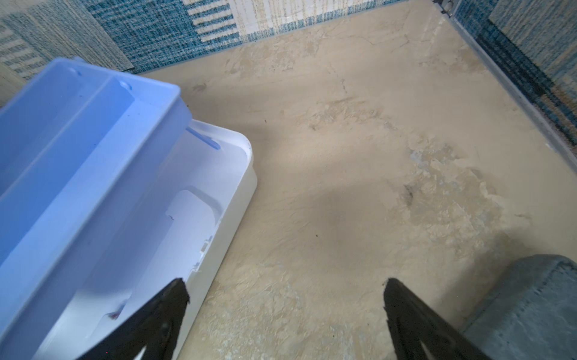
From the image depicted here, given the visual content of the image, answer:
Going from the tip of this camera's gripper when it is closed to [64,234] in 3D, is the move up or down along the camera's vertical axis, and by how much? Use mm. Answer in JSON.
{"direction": "up", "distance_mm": 21}

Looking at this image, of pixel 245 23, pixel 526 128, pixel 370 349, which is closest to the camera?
pixel 370 349

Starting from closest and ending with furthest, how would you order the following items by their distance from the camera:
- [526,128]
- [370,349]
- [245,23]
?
[370,349]
[526,128]
[245,23]

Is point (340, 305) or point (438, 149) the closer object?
point (340, 305)

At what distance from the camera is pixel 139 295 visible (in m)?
0.201

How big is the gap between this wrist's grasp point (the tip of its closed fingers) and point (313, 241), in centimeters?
10.6

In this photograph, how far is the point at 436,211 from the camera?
189 millimetres

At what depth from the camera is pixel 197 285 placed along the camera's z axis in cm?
16.5

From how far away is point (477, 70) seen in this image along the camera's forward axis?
0.244 meters

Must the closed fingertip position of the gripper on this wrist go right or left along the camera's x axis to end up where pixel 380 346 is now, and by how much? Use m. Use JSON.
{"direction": "right", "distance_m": 0.075}

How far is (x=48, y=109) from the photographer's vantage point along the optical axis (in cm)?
14.8

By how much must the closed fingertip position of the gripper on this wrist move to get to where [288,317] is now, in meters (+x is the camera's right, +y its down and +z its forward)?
(0.004, 0.062, 0.080)

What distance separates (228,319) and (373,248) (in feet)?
0.471

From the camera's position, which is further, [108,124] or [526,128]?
[526,128]

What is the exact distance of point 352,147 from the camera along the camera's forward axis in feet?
0.755

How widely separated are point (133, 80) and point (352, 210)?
0.210m

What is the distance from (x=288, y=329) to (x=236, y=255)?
0.076 m

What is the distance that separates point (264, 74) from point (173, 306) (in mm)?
293

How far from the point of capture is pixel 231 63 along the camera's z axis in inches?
12.81

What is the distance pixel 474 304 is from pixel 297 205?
160 mm

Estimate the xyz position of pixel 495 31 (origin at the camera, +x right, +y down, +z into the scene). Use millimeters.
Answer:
(301, -197, 292)

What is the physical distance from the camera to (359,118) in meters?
0.244

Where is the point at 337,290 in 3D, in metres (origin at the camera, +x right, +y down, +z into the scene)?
(0.045, 0.092, 0.176)

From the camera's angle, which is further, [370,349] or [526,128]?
[526,128]

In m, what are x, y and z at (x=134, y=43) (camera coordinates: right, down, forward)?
(-0.262, -0.220, 0.354)

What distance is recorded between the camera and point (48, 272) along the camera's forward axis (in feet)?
0.344

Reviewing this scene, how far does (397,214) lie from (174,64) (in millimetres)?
434
